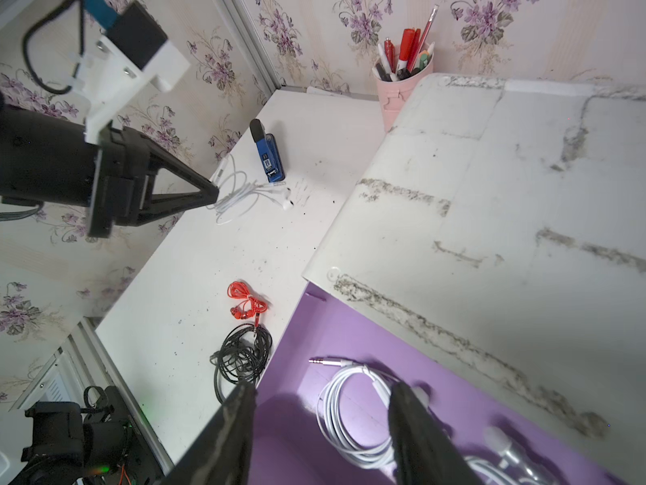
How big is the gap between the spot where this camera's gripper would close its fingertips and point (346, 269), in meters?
0.094

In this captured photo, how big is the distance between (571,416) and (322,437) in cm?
16.6

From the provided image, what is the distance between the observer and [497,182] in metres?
0.169

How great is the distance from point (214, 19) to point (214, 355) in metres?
0.679

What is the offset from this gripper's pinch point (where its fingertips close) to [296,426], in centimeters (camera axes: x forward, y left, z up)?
(13.2, 2.1, -9.3)

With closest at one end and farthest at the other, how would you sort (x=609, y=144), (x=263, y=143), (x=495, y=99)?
(x=609, y=144) < (x=495, y=99) < (x=263, y=143)

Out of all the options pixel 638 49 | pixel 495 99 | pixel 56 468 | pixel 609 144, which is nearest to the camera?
pixel 609 144

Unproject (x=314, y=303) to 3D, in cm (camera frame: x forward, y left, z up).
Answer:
(22.4, 0.7, -4.6)

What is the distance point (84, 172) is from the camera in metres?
0.188

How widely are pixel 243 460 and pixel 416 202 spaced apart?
6.23 inches

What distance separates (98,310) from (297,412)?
647mm

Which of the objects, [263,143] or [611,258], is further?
[263,143]

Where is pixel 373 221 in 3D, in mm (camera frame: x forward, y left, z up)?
(189, -35, 13)

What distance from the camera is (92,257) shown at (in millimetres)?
586

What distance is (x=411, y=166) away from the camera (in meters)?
0.196

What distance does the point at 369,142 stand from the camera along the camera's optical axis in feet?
1.771

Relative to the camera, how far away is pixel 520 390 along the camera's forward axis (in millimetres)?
126

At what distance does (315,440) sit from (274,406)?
0.041 metres

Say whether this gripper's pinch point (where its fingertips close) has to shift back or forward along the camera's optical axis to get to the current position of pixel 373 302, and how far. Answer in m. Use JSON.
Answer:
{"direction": "forward", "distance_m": 0.070}

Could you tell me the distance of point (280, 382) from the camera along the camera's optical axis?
8.80 inches

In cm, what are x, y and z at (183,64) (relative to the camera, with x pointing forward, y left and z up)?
(19.8, 10.3, 12.3)

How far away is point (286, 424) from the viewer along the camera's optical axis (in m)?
0.227

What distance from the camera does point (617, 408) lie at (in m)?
0.114

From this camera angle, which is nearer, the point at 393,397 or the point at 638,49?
the point at 393,397

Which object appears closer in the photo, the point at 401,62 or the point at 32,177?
the point at 32,177

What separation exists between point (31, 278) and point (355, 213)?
681 millimetres

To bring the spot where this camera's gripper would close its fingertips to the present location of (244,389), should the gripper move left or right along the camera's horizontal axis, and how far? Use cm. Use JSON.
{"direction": "left", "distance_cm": 2.4}
